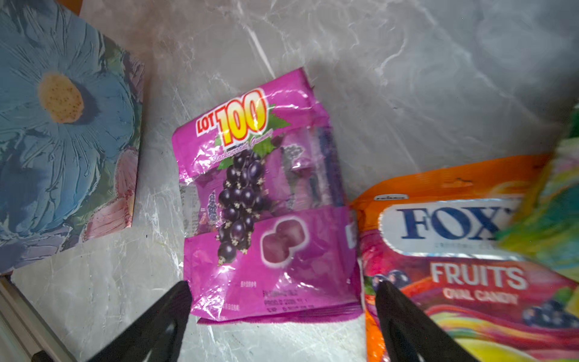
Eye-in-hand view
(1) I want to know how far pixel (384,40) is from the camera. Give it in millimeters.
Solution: Around 184 millimeters.
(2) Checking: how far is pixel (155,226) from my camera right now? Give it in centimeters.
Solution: The depth is 26.5 centimeters.
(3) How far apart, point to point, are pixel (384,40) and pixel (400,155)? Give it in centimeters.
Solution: About 10.0 centimeters apart.
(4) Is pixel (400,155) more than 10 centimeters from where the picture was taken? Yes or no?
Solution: Yes.
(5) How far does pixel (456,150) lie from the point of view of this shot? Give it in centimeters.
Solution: Depth: 15.6 centimeters.
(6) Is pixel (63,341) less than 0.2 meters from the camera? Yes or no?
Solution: No.
